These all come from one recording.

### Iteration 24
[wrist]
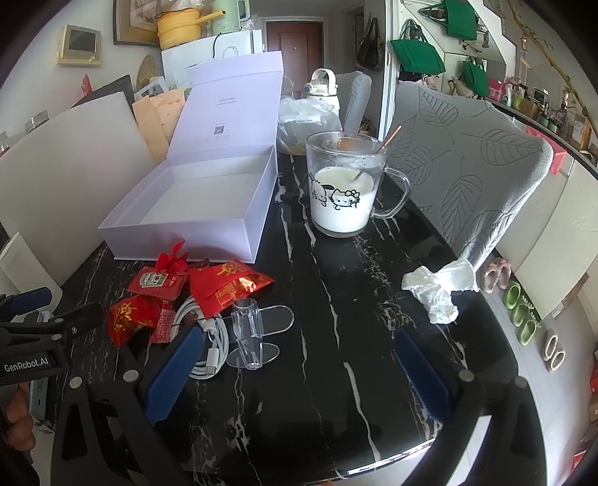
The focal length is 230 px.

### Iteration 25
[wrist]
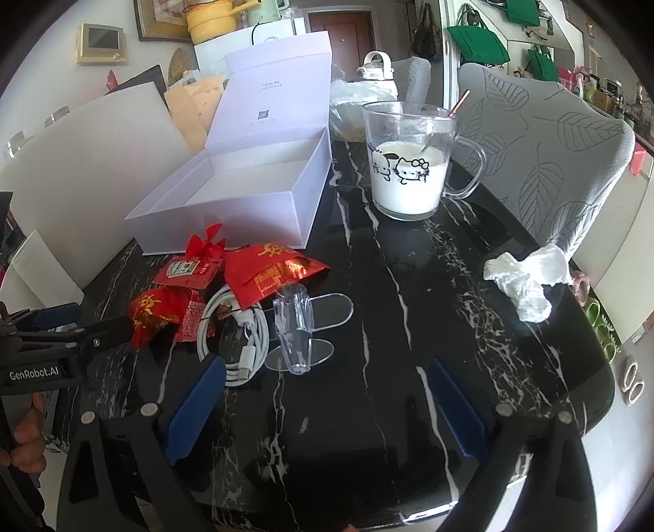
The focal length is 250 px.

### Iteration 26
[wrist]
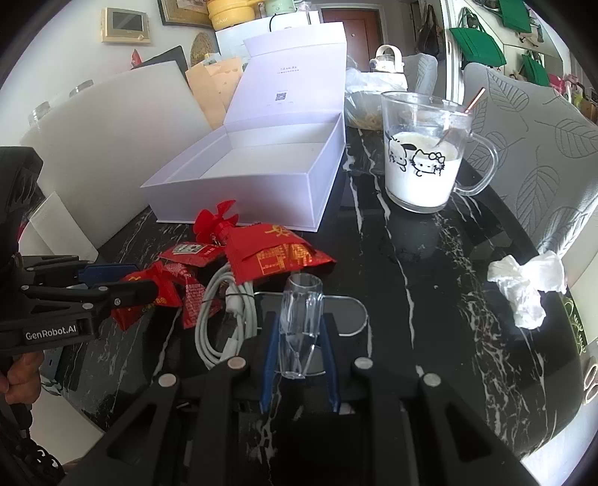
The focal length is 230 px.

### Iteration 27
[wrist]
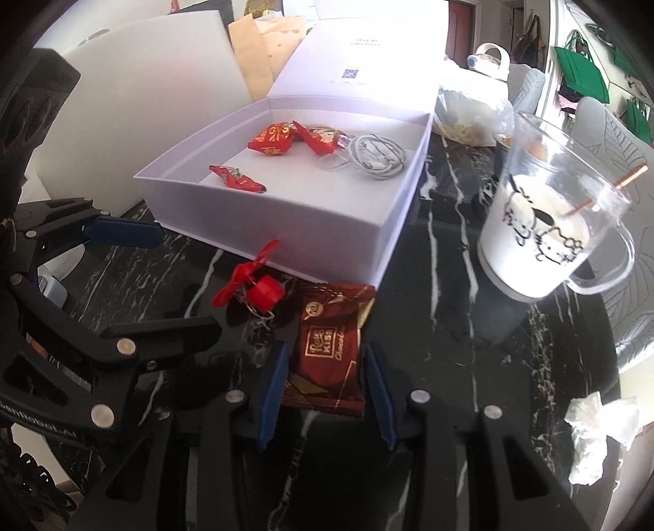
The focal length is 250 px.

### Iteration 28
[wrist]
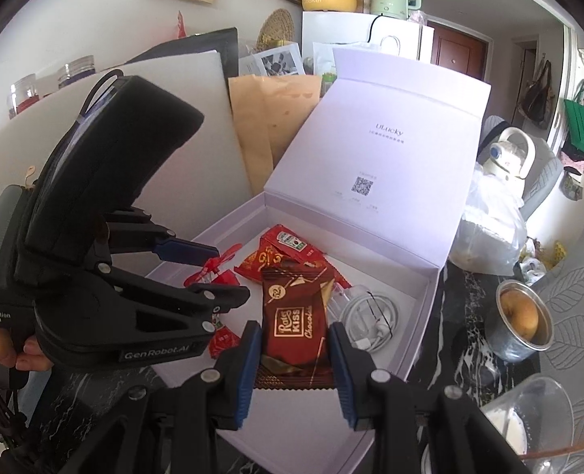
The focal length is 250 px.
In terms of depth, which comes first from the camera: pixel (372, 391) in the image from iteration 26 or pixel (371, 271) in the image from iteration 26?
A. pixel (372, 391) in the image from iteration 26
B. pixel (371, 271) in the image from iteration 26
A
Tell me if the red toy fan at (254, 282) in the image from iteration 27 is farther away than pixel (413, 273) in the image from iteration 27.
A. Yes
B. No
B
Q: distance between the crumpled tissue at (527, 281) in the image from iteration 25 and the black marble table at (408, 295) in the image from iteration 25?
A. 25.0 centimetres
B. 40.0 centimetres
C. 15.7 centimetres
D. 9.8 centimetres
D
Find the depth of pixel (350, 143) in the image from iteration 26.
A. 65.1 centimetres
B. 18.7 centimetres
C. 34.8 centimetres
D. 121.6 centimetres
C
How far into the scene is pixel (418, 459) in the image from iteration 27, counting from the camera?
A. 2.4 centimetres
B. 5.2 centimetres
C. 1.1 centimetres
B
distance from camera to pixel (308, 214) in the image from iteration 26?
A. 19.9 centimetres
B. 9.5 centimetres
A
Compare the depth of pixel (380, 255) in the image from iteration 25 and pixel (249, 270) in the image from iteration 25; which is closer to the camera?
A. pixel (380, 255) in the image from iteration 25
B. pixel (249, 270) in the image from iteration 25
B
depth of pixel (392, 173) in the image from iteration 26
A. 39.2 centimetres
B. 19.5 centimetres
B
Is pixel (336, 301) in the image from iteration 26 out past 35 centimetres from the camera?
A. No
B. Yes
A
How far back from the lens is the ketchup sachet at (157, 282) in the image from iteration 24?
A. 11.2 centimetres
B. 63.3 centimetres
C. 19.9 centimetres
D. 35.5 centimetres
C
